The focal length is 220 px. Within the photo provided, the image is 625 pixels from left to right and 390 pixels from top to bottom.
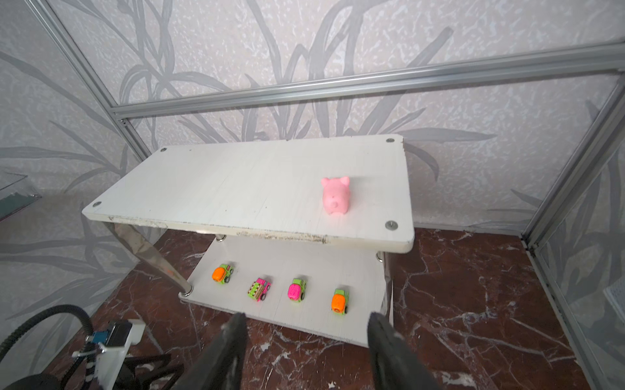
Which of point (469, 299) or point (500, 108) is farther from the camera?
point (469, 299)

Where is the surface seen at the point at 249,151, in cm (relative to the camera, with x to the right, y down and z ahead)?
(-10.0, -7.7, 40.2)

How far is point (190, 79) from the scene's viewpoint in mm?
589

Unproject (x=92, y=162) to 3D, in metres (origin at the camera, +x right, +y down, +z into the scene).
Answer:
(-0.665, -0.099, 0.691)

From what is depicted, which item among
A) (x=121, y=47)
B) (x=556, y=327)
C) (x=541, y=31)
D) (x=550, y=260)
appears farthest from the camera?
(x=121, y=47)

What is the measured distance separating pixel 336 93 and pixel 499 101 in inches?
12.37

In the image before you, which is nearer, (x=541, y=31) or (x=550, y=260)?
(x=541, y=31)

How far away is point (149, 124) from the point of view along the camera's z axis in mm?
740

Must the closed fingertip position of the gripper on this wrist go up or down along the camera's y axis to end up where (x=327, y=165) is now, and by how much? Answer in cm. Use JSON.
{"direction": "up", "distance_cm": 9.3}

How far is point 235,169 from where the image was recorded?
1.193 feet

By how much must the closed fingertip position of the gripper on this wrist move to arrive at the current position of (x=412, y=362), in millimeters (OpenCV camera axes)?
(33, -4, -29)

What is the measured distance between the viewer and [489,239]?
1.841 feet

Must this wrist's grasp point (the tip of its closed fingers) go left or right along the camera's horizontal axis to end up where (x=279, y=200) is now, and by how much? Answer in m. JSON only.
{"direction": "left", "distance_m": 0.031}

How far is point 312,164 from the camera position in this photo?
1.079 feet

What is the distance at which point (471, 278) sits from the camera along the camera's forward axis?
0.505 metres

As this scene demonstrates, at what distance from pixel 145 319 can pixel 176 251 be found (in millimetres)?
209

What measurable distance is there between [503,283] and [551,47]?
0.428 metres

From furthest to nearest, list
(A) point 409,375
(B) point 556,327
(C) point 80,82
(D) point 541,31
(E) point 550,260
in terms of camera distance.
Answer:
1. (C) point 80,82
2. (E) point 550,260
3. (B) point 556,327
4. (D) point 541,31
5. (A) point 409,375

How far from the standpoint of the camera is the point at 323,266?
52.8 centimetres

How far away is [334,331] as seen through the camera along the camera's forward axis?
1.385 ft

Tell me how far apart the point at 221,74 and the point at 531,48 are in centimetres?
62.3

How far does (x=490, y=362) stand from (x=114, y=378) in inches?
24.62

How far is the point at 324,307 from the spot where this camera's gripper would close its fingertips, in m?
0.403

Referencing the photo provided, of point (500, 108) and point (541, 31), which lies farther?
point (500, 108)

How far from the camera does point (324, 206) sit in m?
0.247

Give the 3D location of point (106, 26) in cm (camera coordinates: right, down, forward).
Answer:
(-50.2, -40.7, 55.9)

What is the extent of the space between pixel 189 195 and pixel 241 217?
0.383 feet
